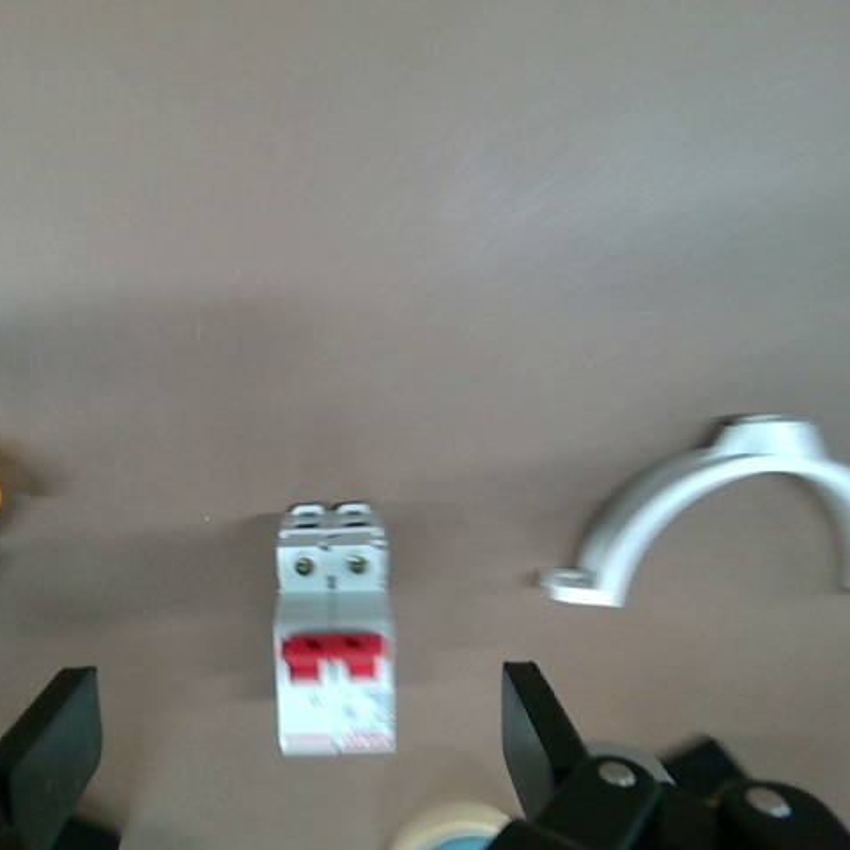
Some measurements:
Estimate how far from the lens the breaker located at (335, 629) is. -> 20.7 cm.
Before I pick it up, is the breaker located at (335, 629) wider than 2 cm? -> Yes.
